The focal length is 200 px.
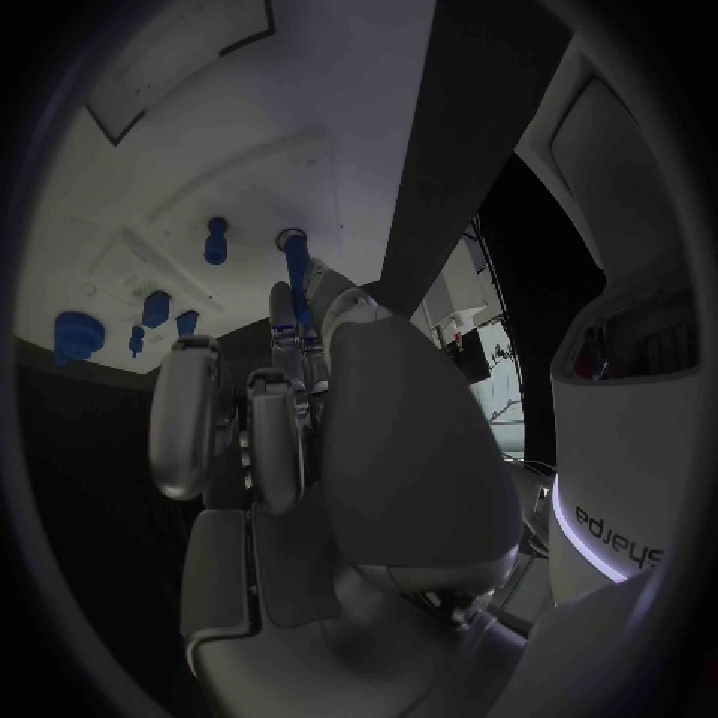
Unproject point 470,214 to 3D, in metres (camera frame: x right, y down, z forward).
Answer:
(0.120, -0.119, 0.168)

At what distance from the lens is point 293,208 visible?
11.0 cm

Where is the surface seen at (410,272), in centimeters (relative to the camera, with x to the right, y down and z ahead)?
(7.5, -9.0, 25.0)

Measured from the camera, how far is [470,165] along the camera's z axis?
0.113 m

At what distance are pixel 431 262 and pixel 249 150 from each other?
0.229 m

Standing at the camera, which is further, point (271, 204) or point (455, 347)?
point (455, 347)

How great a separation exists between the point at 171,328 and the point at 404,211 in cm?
24.0

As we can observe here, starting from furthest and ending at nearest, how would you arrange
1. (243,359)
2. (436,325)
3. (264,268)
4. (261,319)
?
1. (436,325)
2. (243,359)
3. (261,319)
4. (264,268)

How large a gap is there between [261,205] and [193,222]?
1.65 inches

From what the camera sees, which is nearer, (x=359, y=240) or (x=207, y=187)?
(x=207, y=187)

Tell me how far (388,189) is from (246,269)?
4.66 inches

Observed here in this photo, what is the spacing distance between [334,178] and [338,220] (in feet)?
0.108

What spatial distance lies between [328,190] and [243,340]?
219 millimetres

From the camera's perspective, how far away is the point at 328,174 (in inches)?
3.80

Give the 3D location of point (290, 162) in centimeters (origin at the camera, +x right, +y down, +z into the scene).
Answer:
(-3.2, -8.0, 8.2)

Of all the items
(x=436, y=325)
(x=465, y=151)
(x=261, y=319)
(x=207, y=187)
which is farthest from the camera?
(x=436, y=325)

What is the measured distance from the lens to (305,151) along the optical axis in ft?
0.262

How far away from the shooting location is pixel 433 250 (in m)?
0.215

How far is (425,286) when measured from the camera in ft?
0.995

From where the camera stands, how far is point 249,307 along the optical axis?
7.64 inches

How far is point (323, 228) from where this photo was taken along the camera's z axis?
0.442 feet

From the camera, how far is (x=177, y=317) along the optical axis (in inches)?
5.74

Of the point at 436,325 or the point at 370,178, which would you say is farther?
the point at 436,325
